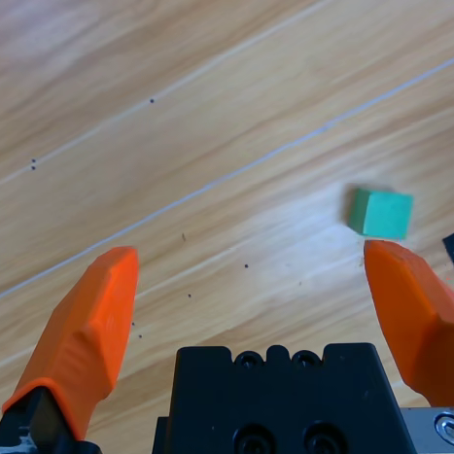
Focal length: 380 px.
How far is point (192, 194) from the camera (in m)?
0.382
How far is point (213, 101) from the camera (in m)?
0.364
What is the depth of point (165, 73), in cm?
36.0
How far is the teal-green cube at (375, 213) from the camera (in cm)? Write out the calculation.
Physical span ≈ 5.2 cm
Opposite edges: (351, 210), (409, 218)
Span in the image = sqrt((409 - 351)^2 + (218 - 210)^2) = 59 px
Depth = focal length * physical span / span in the image = 380 * 5.2 / 59 = 33.5 cm
